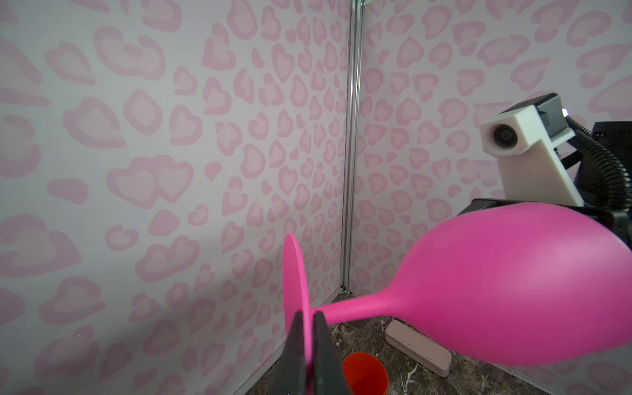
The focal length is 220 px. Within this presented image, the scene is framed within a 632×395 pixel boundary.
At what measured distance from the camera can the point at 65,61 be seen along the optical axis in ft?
0.88

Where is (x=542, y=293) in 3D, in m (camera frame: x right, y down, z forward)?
(0.102, 0.039, 0.095)

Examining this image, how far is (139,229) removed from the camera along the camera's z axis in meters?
0.35

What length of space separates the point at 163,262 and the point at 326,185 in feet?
1.62

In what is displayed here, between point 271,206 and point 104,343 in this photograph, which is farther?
point 271,206

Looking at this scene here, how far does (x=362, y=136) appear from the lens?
77.8cm

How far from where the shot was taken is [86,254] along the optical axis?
0.31m

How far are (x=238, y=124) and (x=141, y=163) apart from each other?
0.623 feet

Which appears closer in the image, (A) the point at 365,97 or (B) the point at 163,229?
(B) the point at 163,229

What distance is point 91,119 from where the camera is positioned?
293mm

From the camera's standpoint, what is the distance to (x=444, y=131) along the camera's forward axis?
63.4cm

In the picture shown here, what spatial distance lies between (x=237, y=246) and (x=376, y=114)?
0.58 metres

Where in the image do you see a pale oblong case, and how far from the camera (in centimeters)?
(417,349), 60.4 centimeters

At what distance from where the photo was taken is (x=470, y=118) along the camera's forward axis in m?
0.59

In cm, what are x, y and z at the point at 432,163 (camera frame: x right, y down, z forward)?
(37.8, -9.5, 66.6)

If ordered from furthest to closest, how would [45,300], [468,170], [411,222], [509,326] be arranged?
[411,222], [468,170], [45,300], [509,326]

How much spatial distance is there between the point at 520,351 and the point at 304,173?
0.57 m

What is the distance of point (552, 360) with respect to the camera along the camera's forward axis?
102mm
